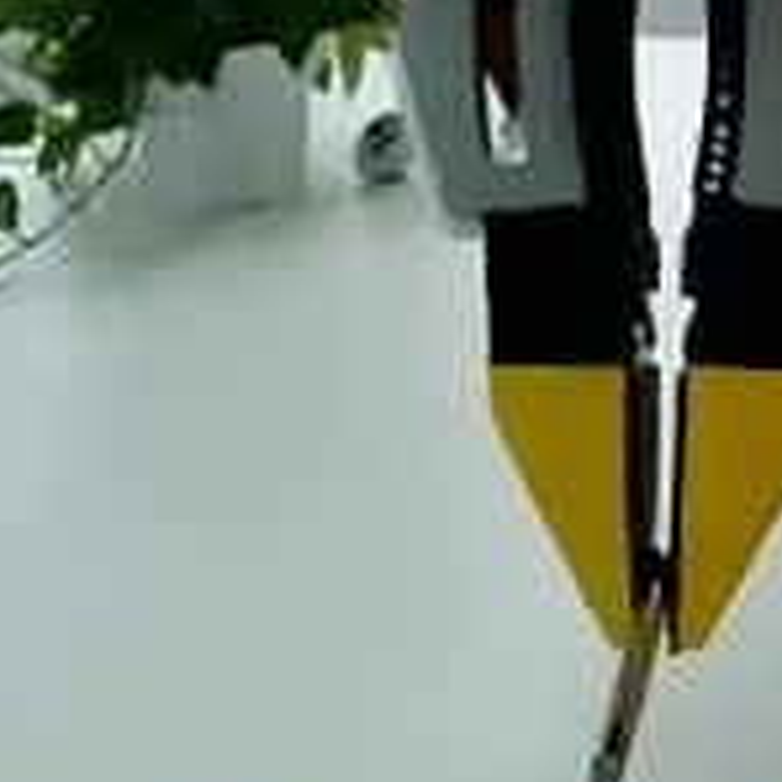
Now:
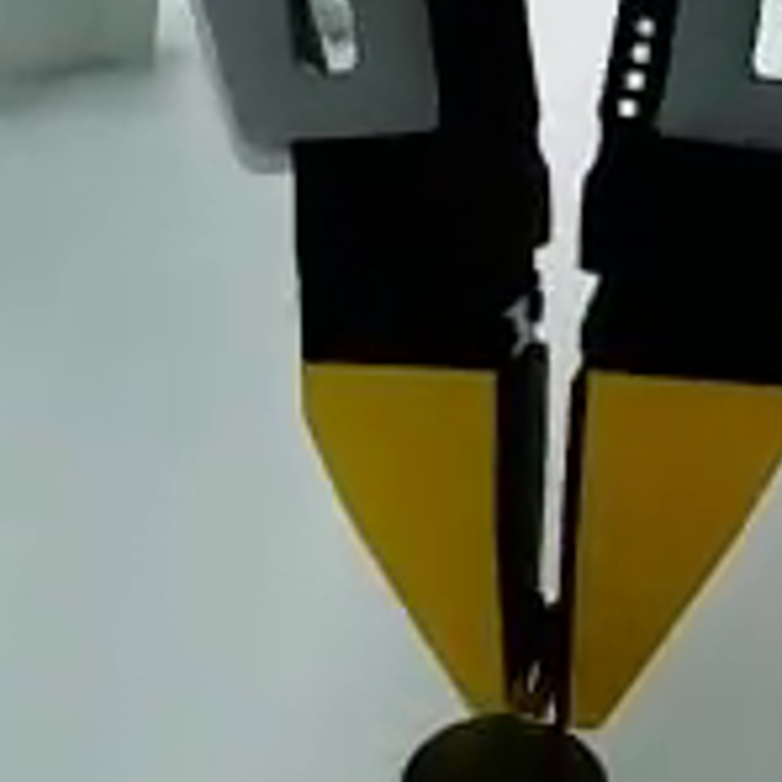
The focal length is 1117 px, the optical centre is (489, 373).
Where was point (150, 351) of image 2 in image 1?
[259, 564]
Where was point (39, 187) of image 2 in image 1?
[180, 361]
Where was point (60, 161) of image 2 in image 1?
[202, 329]
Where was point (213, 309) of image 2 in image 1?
[321, 519]
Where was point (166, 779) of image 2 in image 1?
out of view
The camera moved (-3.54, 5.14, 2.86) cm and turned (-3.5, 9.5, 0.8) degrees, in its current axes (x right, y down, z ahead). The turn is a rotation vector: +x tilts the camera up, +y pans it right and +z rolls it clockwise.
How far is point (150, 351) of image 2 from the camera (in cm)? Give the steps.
In image 1: (259, 564)
Lens distortion: too large to triangulate
Depth by eye ≈ 33.0 cm
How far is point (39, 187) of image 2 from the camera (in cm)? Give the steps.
In image 1: (180, 361)
Lens distortion: too large to triangulate
Depth by eye ≈ 48.9 cm
